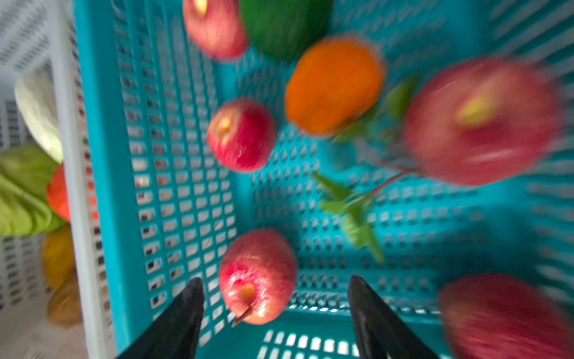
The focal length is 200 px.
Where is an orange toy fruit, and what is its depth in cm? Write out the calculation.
Location: (337, 79)
Edge pixels: (303, 54), (358, 117)
Apparent span = √((358 − 303)² + (117 − 54)²) = 84 px
Real span ≈ 4.7 cm
Depth = focal length × real span ÷ apparent span = 200 × 4.7 ÷ 84 = 11.2 cm
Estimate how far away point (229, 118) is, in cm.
14.5
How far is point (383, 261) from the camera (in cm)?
15.3
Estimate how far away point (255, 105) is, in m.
0.15
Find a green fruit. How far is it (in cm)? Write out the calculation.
Location: (285, 25)
Edge pixels: (245, 30), (327, 30)
Apparent span = 327 − 245 = 82 px
Real span ≈ 5.7 cm
Depth = focal length × real span ÷ apparent span = 200 × 5.7 ÷ 82 = 13.9 cm
